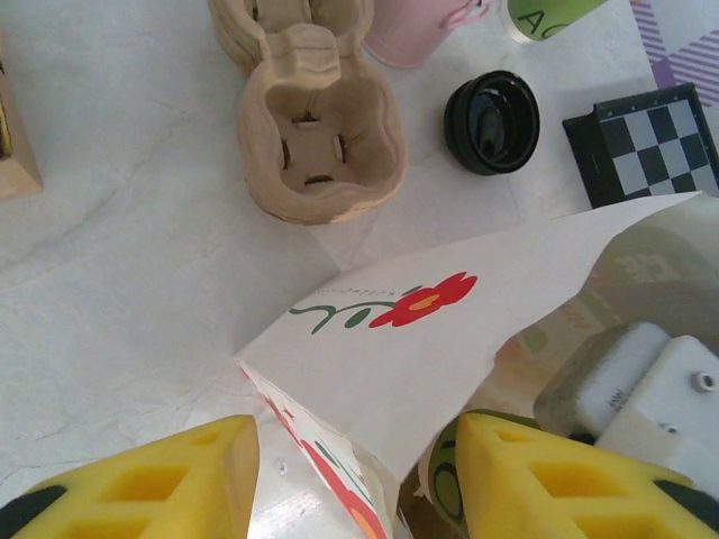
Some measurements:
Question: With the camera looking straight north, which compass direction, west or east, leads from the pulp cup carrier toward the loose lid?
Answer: east

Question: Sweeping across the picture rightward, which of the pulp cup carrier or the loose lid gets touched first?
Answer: the pulp cup carrier

